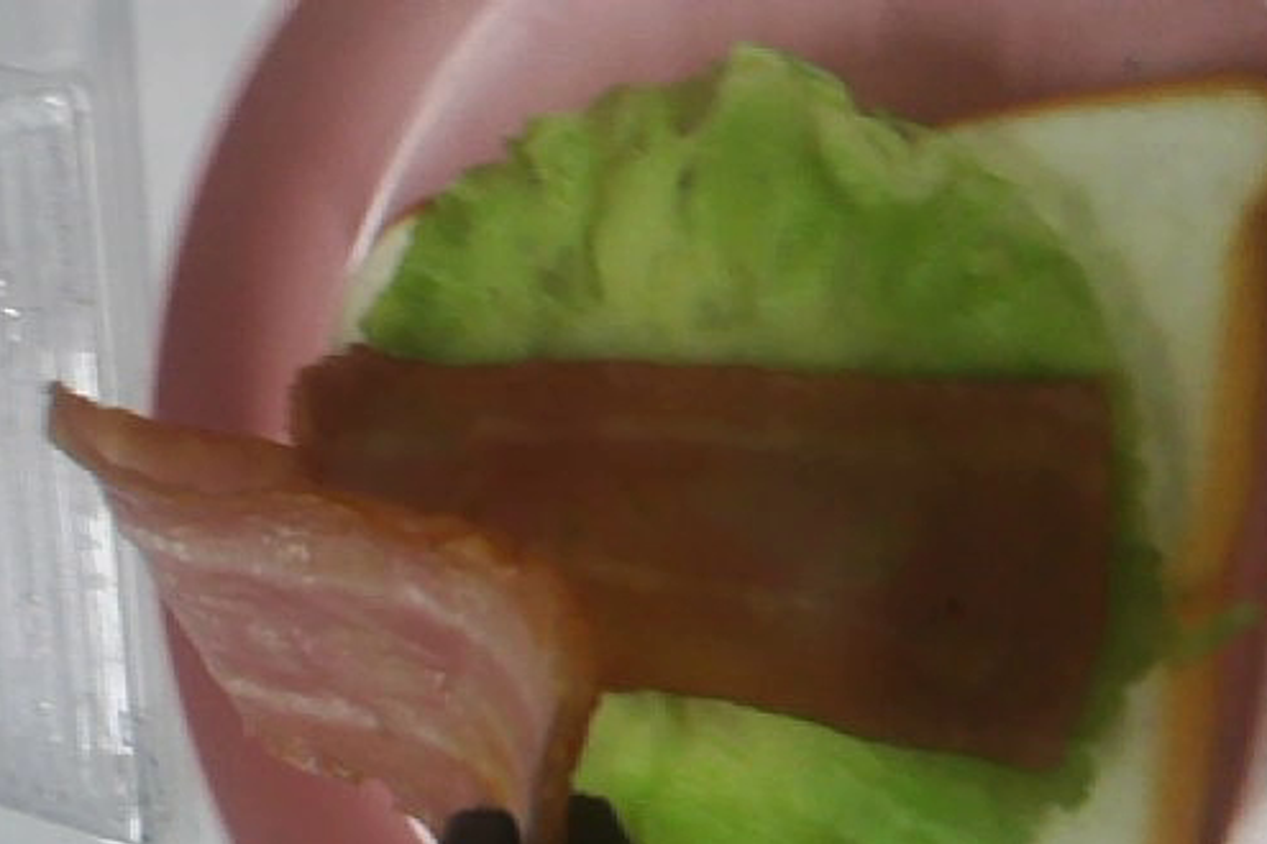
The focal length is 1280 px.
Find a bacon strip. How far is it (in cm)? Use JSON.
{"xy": [868, 556], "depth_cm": 14.3}
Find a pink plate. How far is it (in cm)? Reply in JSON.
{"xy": [380, 95], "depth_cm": 19.7}
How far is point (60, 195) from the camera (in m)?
0.273
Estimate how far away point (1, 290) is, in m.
0.291
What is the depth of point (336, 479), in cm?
19.2
